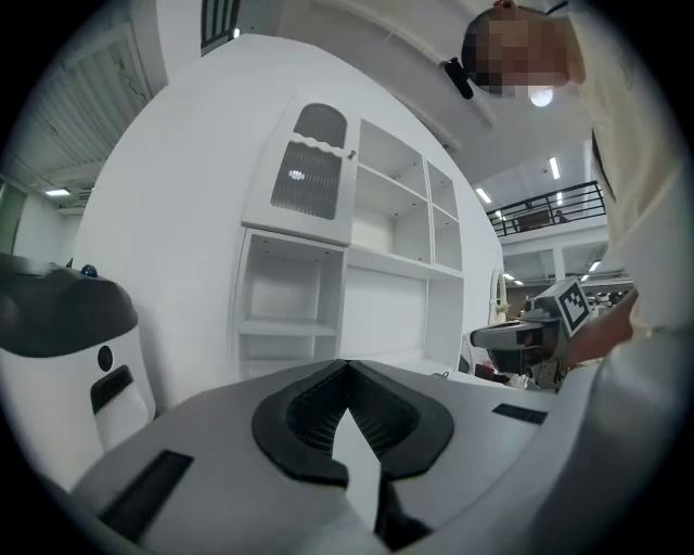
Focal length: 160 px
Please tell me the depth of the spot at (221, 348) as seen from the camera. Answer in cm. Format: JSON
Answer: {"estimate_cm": 49.1}
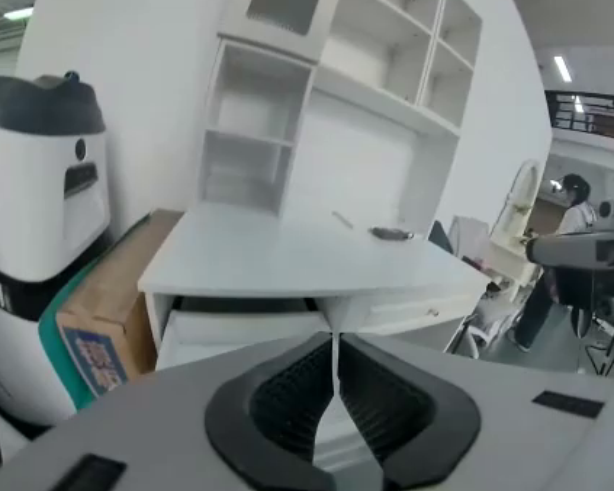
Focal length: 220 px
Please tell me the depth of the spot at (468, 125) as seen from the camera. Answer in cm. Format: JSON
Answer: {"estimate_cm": 99.0}
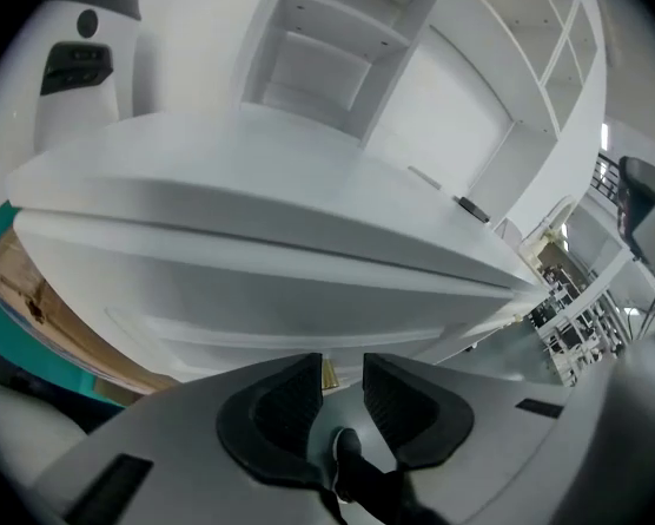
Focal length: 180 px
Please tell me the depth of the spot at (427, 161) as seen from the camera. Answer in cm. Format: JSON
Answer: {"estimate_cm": 60.1}
